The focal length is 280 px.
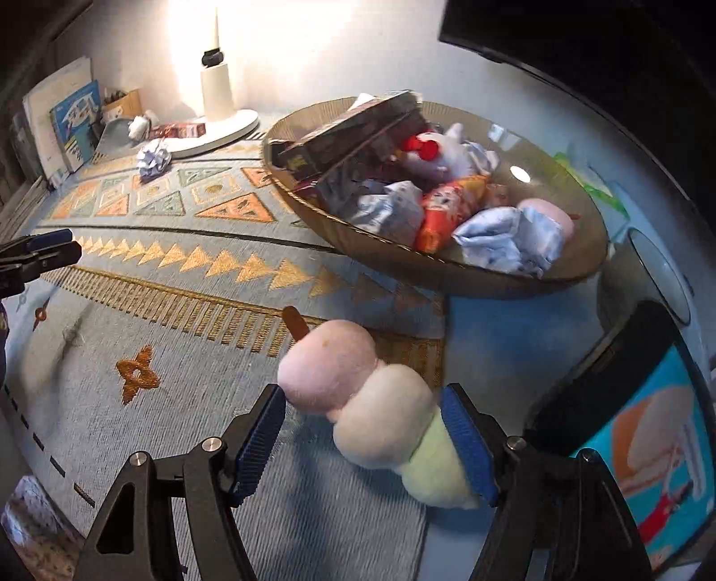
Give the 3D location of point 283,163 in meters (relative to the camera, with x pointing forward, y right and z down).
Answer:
(0.126, -0.041, -0.081)

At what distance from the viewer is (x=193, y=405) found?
12.7 cm

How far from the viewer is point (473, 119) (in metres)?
0.230

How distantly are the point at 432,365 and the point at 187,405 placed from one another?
142 mm

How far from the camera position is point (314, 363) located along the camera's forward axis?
0.111 meters

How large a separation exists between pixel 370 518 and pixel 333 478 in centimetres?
2.8

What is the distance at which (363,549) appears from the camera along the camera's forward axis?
0.319ft

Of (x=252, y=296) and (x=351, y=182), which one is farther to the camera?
(x=252, y=296)

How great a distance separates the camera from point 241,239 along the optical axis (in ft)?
0.635

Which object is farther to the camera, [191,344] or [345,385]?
[191,344]

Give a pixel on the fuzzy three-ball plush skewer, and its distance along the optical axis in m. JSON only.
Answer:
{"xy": [379, 410], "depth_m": 0.097}

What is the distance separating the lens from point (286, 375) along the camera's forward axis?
11.5cm

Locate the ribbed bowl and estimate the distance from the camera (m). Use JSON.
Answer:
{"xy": [448, 267], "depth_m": 0.105}

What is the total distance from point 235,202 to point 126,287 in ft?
0.404

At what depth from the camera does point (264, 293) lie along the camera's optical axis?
16.9 centimetres

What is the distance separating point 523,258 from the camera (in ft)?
0.368

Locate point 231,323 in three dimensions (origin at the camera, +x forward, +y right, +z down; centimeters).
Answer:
(15.6, -7.9, 0.4)

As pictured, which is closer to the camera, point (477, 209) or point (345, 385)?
point (345, 385)

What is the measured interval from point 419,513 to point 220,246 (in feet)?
0.718
